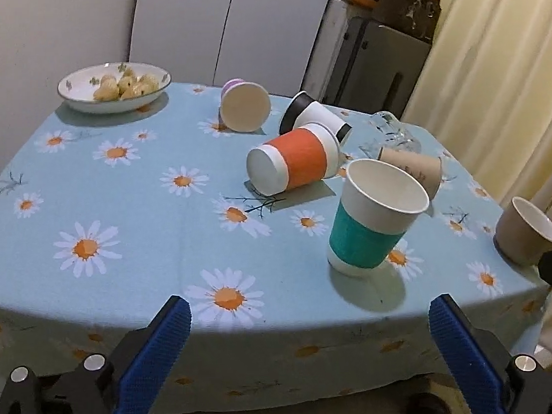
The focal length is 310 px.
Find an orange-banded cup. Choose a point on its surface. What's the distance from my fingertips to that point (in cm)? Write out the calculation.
Where the fingertips would meet: at (311, 295), depth ≈ 13.1 cm
Orange-banded cup: at (303, 155), depth ≈ 32.7 cm
Forward = object depth − fingertip depth = 32.7 − 13.1 = 19.6 cm
Right of the fingertips ≈ -0.9 cm
Down from the fingertips ≈ -9.7 cm
Straight-line distance = √(forward² + right² + down²) = √(19.6² + (-0.9)² + (-9.7)²) = 21.9 cm
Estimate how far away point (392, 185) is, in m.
0.279
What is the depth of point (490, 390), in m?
0.061
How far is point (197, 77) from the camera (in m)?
1.502
